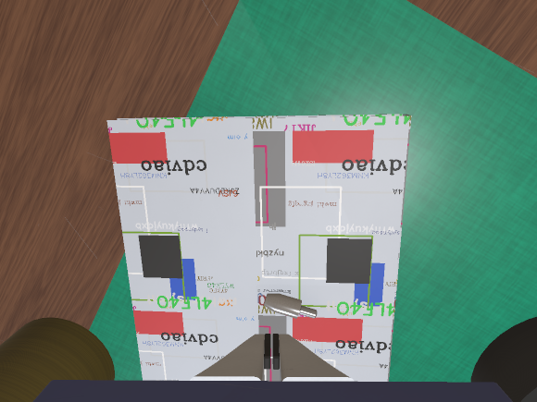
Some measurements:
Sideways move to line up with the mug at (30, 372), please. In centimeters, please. left: 14.4
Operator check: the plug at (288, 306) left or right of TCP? right
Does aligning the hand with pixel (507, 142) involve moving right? yes
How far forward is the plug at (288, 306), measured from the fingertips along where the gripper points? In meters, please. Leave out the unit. 0.083
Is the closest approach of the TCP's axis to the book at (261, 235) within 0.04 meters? yes
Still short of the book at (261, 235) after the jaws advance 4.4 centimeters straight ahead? yes
